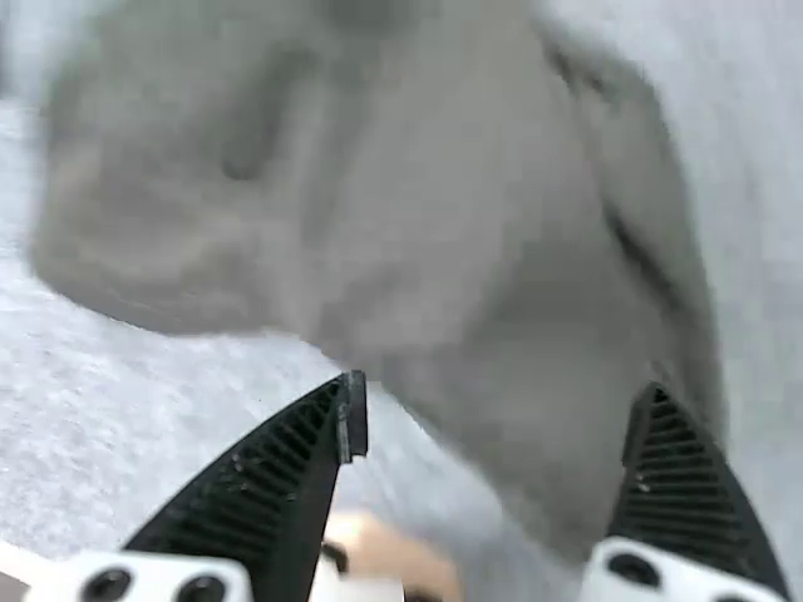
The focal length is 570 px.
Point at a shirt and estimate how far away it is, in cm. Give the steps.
Location: (414, 227)
Edges: (85, 36), (718, 372)
Apparent span = √((718 - 85)² + (372 - 36)²) = 717 px
Real span ≈ 29.7 cm
Distance from the camera = focal length · real span / apparent span = 570 · 29.7 / 717 = 23.6 cm
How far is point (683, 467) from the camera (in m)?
0.093
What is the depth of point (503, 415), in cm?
23.9
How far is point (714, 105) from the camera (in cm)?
23.2
